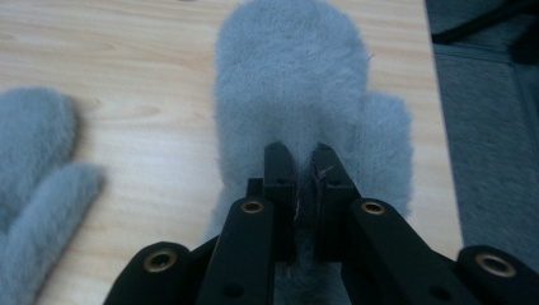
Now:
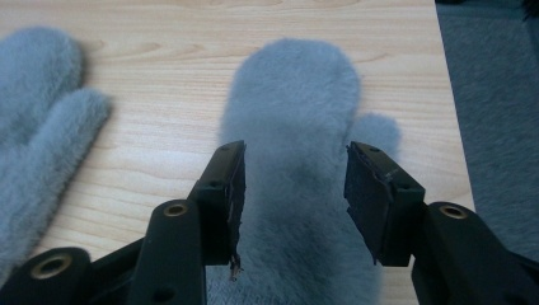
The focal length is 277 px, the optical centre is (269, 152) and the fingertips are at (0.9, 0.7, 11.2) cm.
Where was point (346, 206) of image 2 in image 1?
out of view
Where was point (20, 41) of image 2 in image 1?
[11, 106]
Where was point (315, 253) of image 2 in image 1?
out of view
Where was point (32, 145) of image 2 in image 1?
[12, 233]
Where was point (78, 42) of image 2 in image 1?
[73, 101]
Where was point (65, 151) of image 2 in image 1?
[49, 241]
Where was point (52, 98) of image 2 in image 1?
[40, 172]
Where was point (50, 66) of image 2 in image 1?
[40, 136]
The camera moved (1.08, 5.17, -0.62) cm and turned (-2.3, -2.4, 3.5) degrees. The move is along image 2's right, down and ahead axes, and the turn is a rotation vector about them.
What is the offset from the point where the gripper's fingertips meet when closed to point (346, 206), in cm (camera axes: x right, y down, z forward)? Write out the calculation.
Same point in image 1: out of view, so can't triangulate
Depth by eye: about 15.5 cm
Right of the camera = (x - centre x) * depth / focal length = (346 - 269) * 15.5 / 277 = 4.3 cm
Down from the camera = (y - centre y) * depth / focal length = (206 - 152) * 15.5 / 277 = 3.0 cm
From the fingertips = (right, down, depth) - fingertips = (4.3, 3.0, 15.5) - (0.9, 0.7, 11.2) = (3.4, 2.3, 4.3) cm
Between the fingers? no
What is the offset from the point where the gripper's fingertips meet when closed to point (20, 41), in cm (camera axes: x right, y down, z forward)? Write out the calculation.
Same point in image 1: (11, 106)
Lens distortion: small
Without the rotation = (11, 106) rotated by (2.3, 2.4, -3.5) degrees = (28, 111)
Parallax in y = 111 - 41 = 70 px
Pixels from centre = 111 - 152 = -41 px
Depth = (focal length * move down - pixels from centre * move ahead) / parallax = (277 * 5.17 - (-41) * (-0.62)) / 70 = (1432.09 - 25.42) / 70 = 1406.67 / 70 = 20.1 cm
Right of the camera = (x - centre x) * depth / focal length = (20 - 269) * 20.1 / 277 = -18.1 cm
Down from the camera = (y - centre y) * depth / focal length = (41 - 152) * 20.1 / 277 = -8.1 cm
From the fingertips = (right, down, depth) - fingertips = (-18.1, -8.1, 20.1) - (0.9, 0.7, 11.2) = (-19.0, -8.8, 8.9) cm
Between the fingers? no
